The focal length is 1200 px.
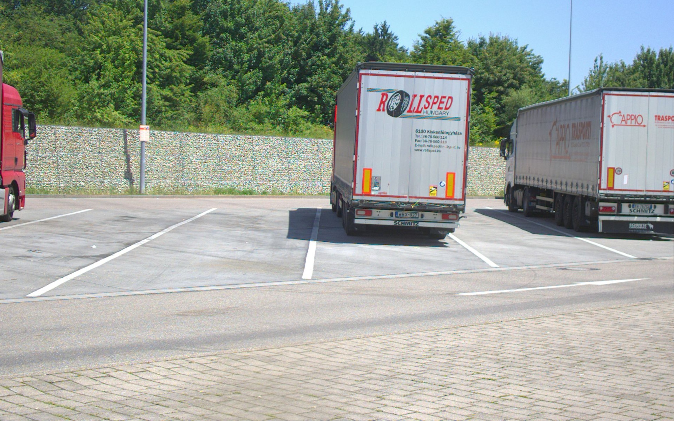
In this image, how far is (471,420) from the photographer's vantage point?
7282 mm

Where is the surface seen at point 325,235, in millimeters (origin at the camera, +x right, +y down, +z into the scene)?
(-229, 690, 28892)

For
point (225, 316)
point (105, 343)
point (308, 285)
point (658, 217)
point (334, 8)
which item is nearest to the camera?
point (105, 343)

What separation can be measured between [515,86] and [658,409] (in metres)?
63.7

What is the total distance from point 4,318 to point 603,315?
6456 mm

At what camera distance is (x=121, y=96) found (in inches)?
2003

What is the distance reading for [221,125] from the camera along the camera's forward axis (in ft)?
175

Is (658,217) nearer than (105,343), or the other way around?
(105,343)

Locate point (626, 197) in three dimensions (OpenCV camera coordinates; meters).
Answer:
(7.76, -0.23, 31.98)

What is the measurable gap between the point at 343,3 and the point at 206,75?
1017cm

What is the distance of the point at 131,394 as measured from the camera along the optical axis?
7.79 m

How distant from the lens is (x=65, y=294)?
15974 millimetres

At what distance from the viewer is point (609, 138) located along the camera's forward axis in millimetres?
31851

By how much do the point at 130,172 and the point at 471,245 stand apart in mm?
23862

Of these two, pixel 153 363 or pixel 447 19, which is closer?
pixel 153 363

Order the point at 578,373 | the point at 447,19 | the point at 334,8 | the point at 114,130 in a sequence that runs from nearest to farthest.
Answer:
the point at 578,373 < the point at 114,130 < the point at 334,8 < the point at 447,19

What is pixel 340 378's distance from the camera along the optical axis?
8.49 meters

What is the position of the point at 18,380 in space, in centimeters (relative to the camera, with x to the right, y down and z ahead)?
(-208, 114, 792)

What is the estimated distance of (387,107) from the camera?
26548 millimetres

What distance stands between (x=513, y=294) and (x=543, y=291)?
2.80 ft

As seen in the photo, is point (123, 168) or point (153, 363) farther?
point (123, 168)

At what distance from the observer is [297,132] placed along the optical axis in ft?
189

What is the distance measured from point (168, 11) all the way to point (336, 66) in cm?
951
